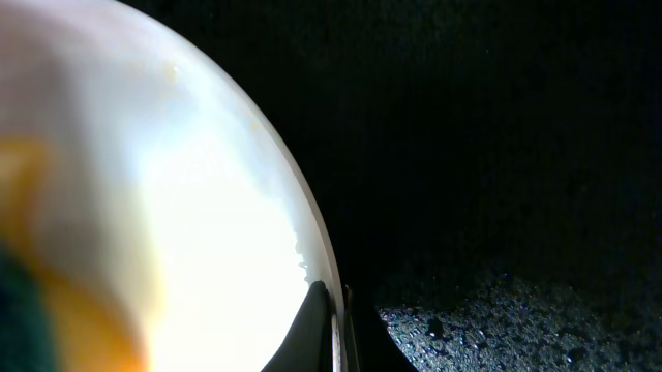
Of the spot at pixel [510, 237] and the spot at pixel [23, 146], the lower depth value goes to the spot at pixel [510, 237].
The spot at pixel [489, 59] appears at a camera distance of 84 millimeters.
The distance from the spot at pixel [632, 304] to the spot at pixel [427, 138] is 66 millimeters.
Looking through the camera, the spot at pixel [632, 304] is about 84 millimeters away.
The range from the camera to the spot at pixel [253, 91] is 99 millimeters.
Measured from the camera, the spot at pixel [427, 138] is 90 millimeters away.
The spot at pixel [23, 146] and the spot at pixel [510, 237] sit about 165 millimeters from each other.
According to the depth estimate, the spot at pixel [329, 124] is 96 millimeters from the camera.
